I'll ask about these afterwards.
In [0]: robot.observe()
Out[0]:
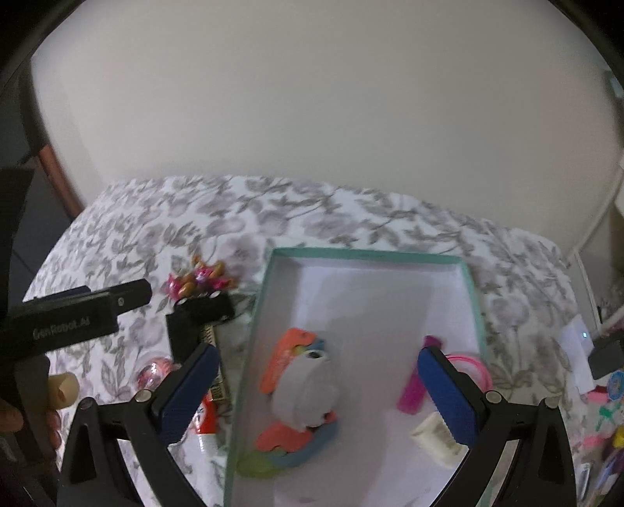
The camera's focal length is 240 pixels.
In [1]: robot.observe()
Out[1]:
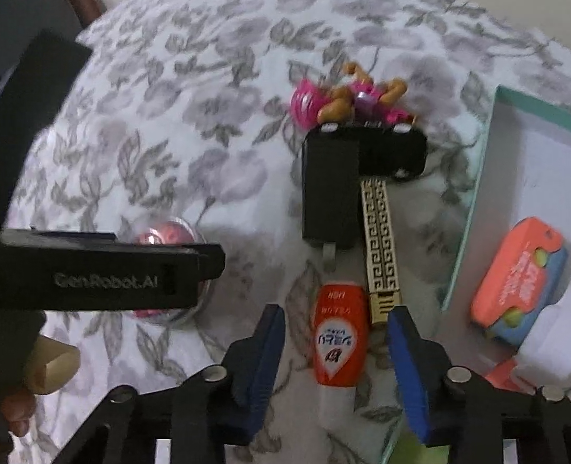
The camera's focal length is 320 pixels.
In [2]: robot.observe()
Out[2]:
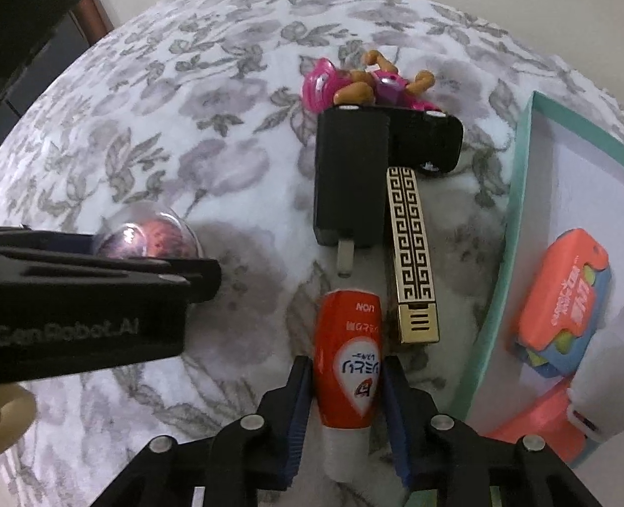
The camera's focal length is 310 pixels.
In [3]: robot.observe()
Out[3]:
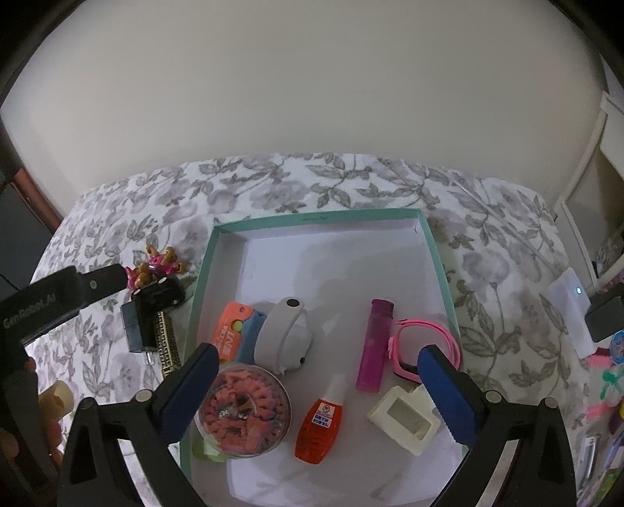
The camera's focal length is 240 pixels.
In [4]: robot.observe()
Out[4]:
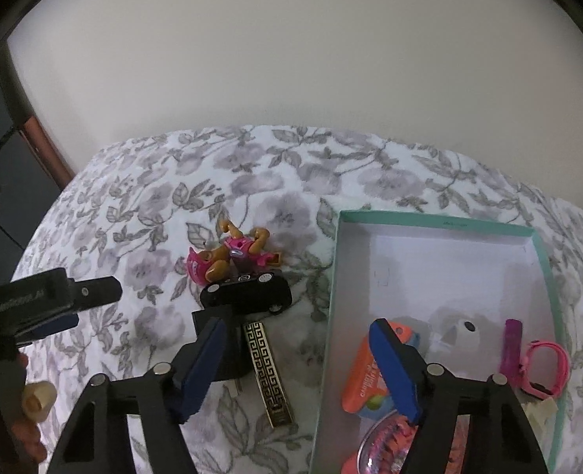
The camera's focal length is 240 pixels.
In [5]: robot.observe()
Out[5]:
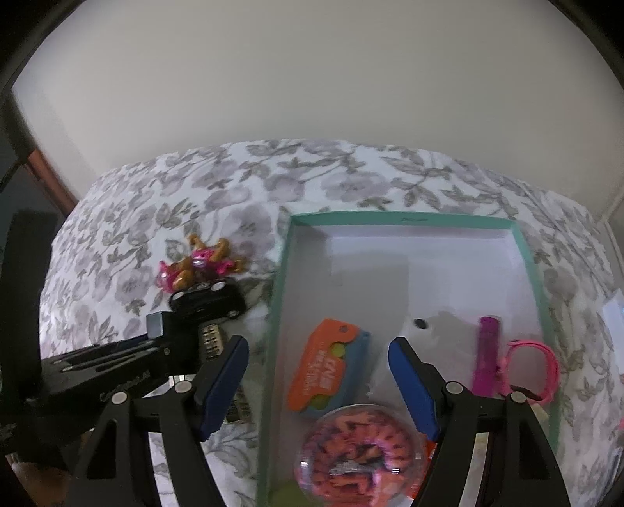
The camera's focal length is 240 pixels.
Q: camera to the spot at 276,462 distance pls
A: Around 132 mm.
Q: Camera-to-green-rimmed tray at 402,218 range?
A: Around 199 mm.
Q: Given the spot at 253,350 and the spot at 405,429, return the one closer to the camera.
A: The spot at 405,429.
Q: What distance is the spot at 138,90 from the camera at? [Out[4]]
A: Around 407 mm.
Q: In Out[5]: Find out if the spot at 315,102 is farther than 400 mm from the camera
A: No.
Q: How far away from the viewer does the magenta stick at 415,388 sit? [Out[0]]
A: Around 187 mm.
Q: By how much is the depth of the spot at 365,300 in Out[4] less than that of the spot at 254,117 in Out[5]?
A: 146 mm.
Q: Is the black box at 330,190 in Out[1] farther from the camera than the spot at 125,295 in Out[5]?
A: No.
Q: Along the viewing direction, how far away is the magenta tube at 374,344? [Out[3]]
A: Around 186 mm.
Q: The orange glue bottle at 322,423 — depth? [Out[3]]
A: Around 150 mm.
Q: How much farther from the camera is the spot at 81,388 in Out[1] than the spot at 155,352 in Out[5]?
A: 63 mm.
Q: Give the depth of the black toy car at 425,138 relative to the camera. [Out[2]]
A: Around 136 mm.
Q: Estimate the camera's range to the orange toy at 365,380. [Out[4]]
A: Around 129 mm.
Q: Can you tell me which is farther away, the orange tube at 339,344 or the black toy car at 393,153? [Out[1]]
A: The black toy car.
